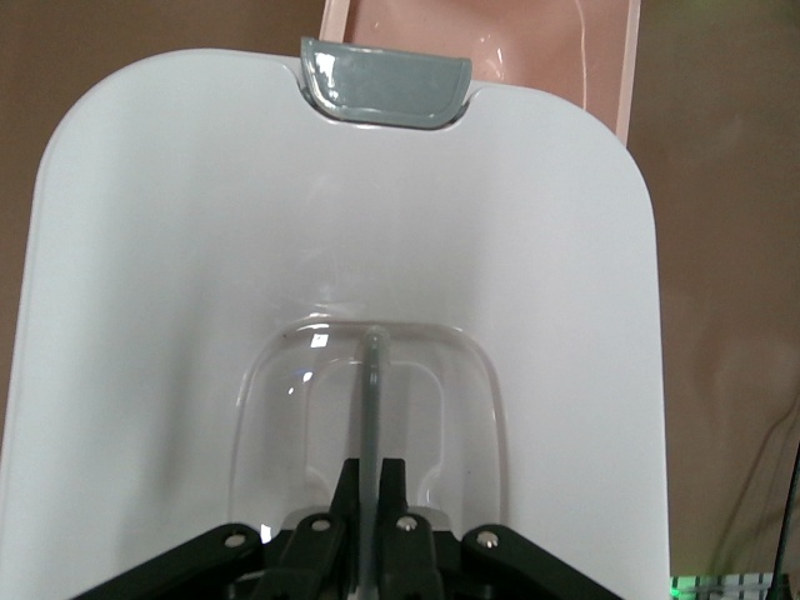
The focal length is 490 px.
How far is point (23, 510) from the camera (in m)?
0.141
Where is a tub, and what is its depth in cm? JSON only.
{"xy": [501, 49], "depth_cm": 45.3}
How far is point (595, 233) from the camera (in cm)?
18.9
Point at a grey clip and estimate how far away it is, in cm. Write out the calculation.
Pixel: (386, 81)
Edge pixels: (303, 76), (464, 97)
Span in the image = sqrt((464 - 303)^2 + (97 - 76)^2) = 162 px
Real span: about 6.0 cm
Distance = focal length * real span / span in the image = 490 * 6.0 / 162 = 18.1 cm
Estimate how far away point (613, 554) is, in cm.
17.0
